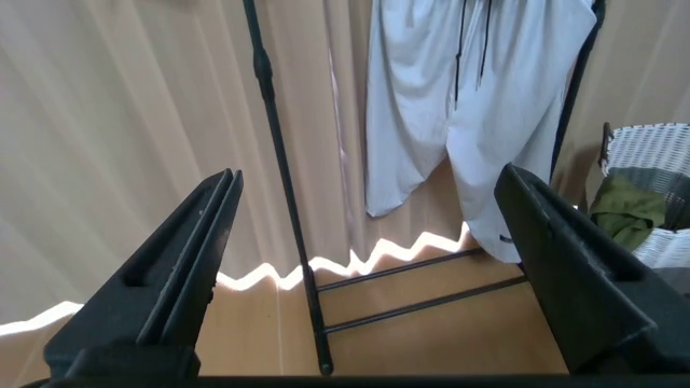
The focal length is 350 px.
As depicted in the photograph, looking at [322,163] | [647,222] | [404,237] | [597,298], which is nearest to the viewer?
[597,298]

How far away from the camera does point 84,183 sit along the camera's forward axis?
963 mm

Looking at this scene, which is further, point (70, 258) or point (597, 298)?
point (70, 258)

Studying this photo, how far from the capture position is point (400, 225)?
127.0 cm

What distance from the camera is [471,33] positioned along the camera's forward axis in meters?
0.694

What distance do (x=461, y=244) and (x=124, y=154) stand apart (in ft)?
3.777

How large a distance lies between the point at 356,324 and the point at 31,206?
1.004 metres

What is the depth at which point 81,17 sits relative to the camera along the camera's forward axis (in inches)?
29.15

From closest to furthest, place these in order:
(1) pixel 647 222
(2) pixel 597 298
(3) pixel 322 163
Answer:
(2) pixel 597 298 < (1) pixel 647 222 < (3) pixel 322 163

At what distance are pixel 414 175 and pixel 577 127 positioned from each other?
583mm

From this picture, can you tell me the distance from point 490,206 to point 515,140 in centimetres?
23.0

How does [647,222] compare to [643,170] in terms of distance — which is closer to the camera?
[647,222]

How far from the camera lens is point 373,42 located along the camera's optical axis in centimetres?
84.5

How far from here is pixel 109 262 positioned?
115.1 centimetres

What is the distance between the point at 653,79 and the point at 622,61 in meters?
0.158

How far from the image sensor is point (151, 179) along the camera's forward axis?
1.002 metres

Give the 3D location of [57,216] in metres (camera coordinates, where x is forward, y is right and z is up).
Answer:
(1.010, -0.816, -0.068)

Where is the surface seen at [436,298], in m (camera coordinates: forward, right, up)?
(1.199, 0.319, -0.356)

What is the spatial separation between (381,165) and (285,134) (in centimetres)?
29.5

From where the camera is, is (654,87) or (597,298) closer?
(597,298)

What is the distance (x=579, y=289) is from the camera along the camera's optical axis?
110mm

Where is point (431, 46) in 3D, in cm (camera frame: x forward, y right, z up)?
(76.9, 19.5, 31.7)

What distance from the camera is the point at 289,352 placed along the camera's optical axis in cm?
110.9
